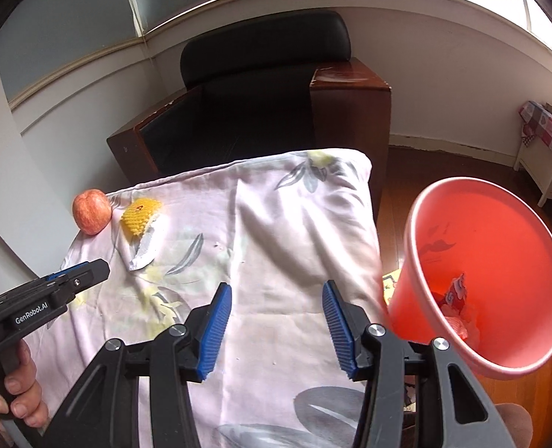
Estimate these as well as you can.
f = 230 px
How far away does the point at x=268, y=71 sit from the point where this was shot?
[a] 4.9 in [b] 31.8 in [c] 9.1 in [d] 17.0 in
[b] 31.8 in
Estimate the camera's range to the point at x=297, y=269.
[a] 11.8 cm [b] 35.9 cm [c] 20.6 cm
[c] 20.6 cm
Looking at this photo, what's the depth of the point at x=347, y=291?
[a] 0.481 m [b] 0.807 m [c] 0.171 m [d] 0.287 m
[c] 0.171 m
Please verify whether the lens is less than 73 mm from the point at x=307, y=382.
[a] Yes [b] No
[b] No
